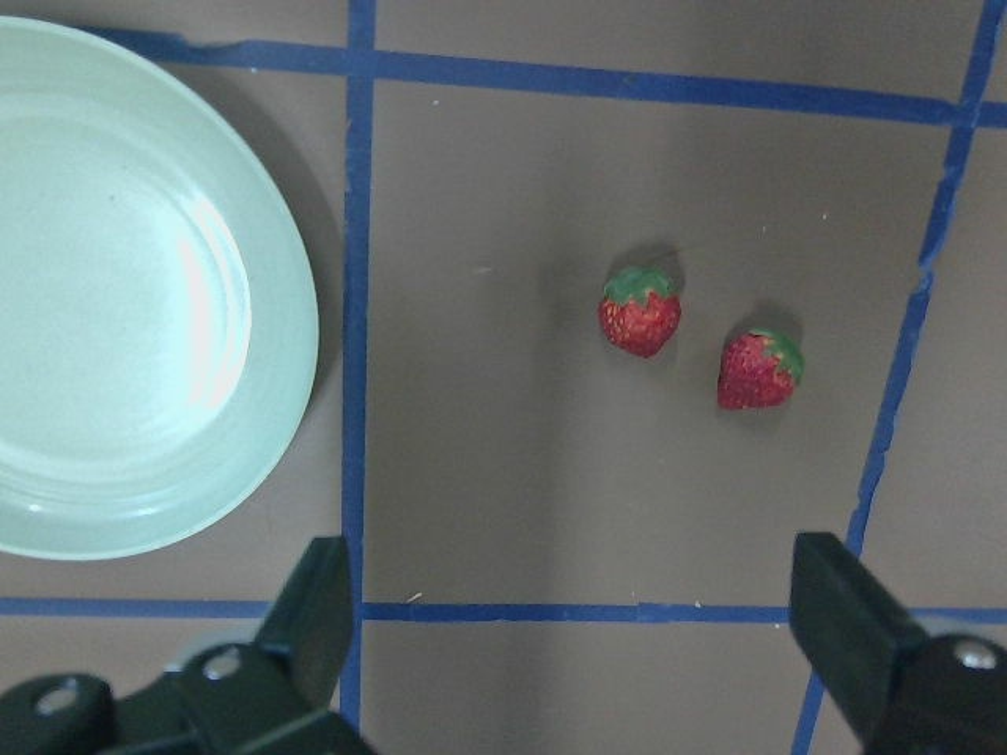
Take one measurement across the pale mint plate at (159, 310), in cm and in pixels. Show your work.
Physical size ≈ 18.0 cm
Edges: (158, 69), (158, 546)
Apparent size = 546 − 69 = 477 px
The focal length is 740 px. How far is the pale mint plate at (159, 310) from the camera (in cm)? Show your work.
Distance = focal length × physical size ÷ apparent size = 740 × 18.0 ÷ 477 = 27.9 cm
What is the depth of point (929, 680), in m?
0.092
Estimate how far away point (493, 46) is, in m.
0.270
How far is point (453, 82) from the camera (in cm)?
27.3
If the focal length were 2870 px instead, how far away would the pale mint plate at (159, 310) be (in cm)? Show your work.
Distance = focal length × physical size ÷ apparent size = 2870 × 18.0 ÷ 477 = 108.3 cm
